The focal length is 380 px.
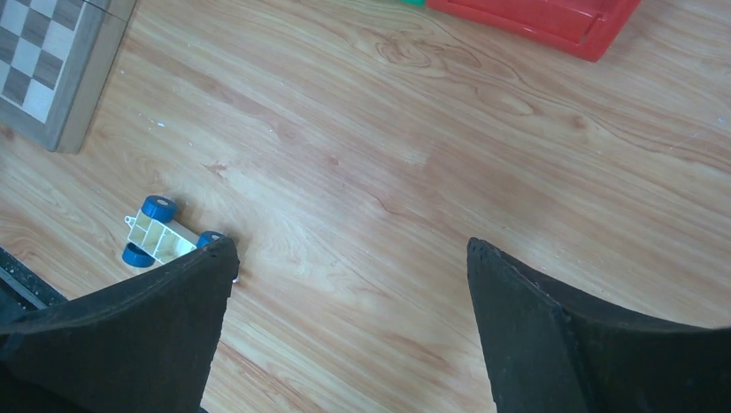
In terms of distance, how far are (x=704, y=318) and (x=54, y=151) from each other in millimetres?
551

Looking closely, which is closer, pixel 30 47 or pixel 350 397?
pixel 350 397

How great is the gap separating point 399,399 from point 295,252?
146 mm

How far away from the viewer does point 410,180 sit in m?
0.298

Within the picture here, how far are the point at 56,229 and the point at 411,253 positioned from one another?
0.372 m

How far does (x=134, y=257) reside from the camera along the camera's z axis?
1.087 ft

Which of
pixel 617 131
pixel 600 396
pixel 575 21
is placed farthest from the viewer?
pixel 617 131

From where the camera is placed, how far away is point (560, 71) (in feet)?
0.881

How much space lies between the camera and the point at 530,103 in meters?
0.274

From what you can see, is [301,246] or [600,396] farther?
[301,246]

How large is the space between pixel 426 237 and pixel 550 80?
0.476 feet

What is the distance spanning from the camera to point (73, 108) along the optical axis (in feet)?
1.162

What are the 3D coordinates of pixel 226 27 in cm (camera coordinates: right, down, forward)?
(-12.4, -16.0, 33.4)

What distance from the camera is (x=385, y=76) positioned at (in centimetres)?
30.0

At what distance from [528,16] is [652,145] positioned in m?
0.122

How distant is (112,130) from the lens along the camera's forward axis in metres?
0.369

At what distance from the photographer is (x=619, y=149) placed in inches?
10.27

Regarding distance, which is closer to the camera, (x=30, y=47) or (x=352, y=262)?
(x=352, y=262)

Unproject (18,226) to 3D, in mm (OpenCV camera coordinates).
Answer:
(-376, 22, 405)

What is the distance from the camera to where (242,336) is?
1.112 feet

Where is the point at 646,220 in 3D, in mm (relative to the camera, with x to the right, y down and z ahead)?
(192, 10, 258)

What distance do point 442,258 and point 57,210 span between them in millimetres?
394

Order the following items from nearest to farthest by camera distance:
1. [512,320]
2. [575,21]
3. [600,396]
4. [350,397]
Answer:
1. [600,396]
2. [512,320]
3. [575,21]
4. [350,397]
